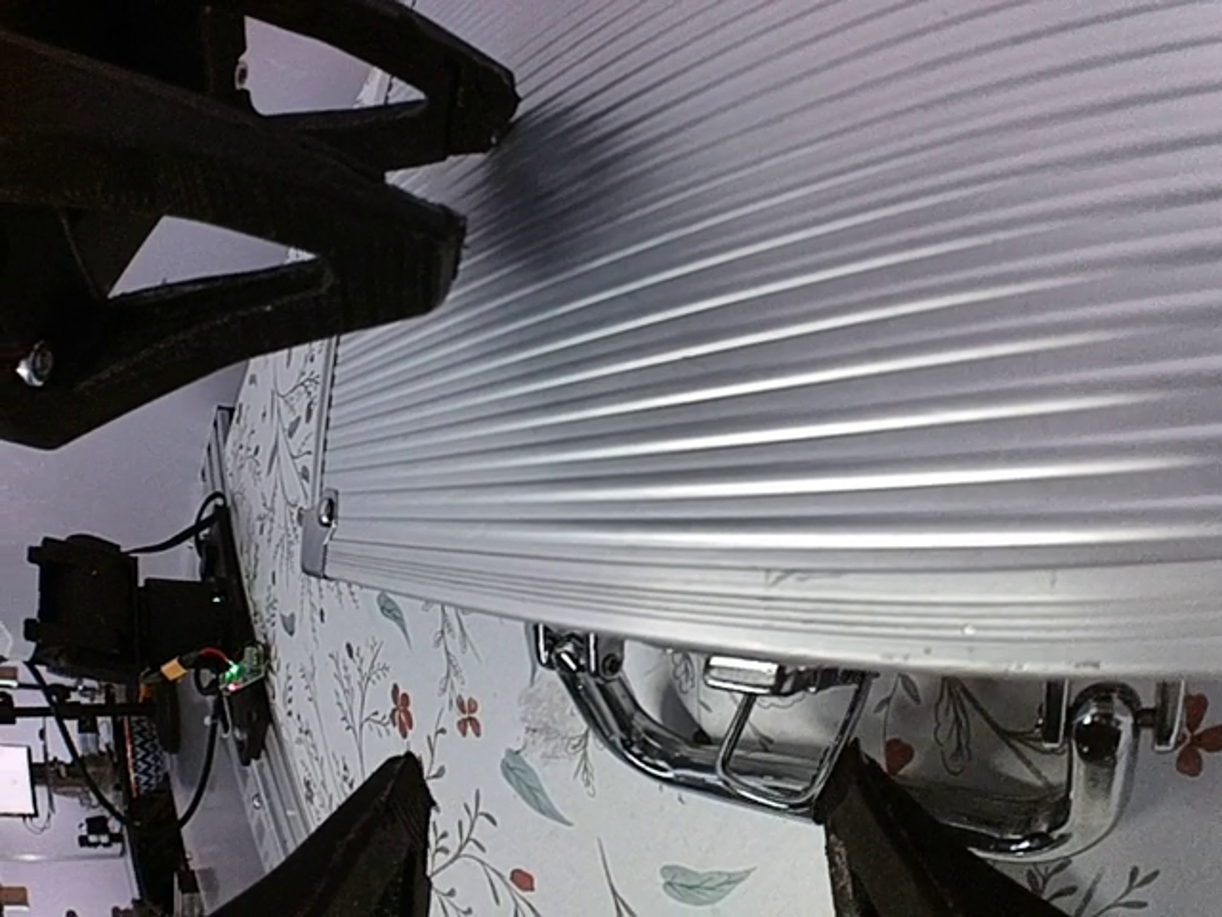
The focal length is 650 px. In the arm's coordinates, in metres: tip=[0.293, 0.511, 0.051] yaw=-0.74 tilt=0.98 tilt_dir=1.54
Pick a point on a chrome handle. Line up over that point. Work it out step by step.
Chrome handle: at (657, 736)
Spot straight below the gripper: (746, 748)
Error right in the image: about -0.019 m
Error up in the image: about 0.002 m
Image right, in the arm's axes = (cos(yaw), sin(yaw)) = (cos(-0.74), sin(-0.74)) = (0.738, -0.674)
Image up, in the arm's axes = (-sin(yaw), cos(yaw)) = (0.674, 0.738)
Move = error right * image right + error up * image up = -0.019 * (0.738, -0.674) + 0.002 * (0.674, 0.738) = (-0.013, 0.014) m
New position = tip + move = (0.293, 0.511) + (-0.013, 0.014) = (0.280, 0.525) m
Distance to move = sqrt((-0.013)^2 + 0.014^2) = 0.019 m
Lined up already (within 0.02 m)? 0.019 < 0.02, so yes
